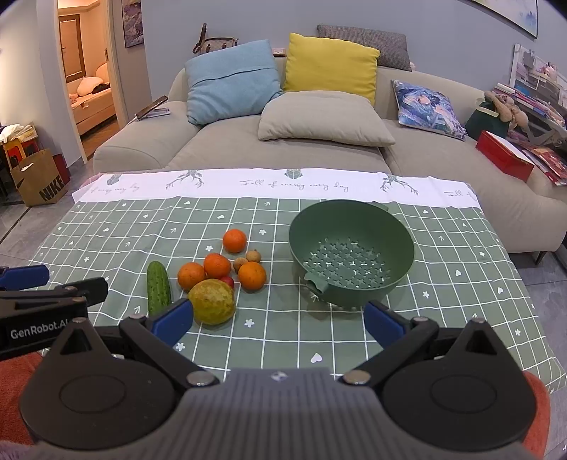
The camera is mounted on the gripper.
the checked tablecloth near (x=106, y=234)-to-spot at pixel (x=313, y=117) depth gap:
28.1 cm
camera range to the spot at pixel (x=108, y=107):
276.7 cm
the spot at pixel (x=389, y=153) depth (from camera):
81.1 cm
the spot at pixel (x=314, y=211) or the spot at pixel (x=254, y=324) farther away:
the spot at pixel (x=314, y=211)
